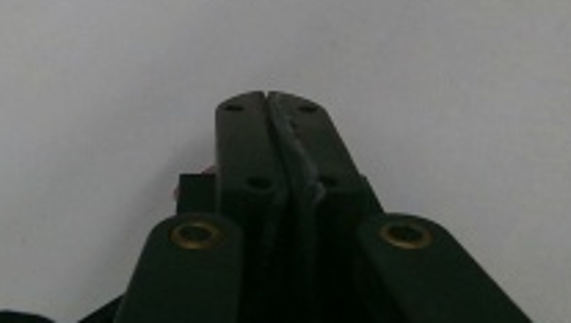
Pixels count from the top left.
What's the camera depth reading for pixel [420, 98]? Answer in cm. Roughly is fine. Digits only.
12
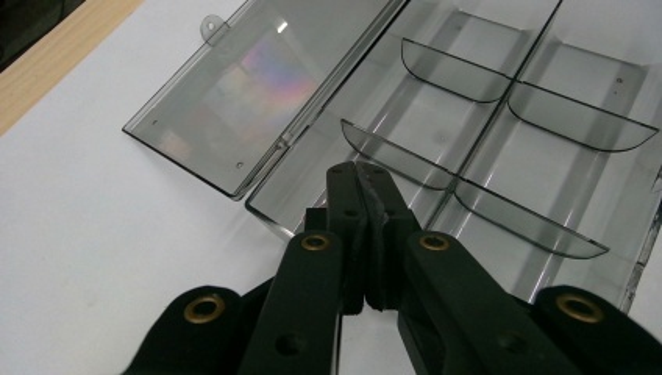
What's the camera depth reading for the lid at [256, 94]? Answer in cm. Roughly is fine. Digits only.
21
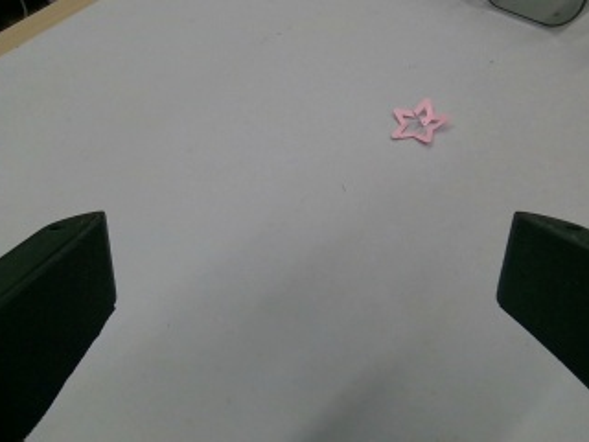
What's the camera depth reading for pixel [554, 321]? Answer in cm. Roughly is fine. Digits only.
8
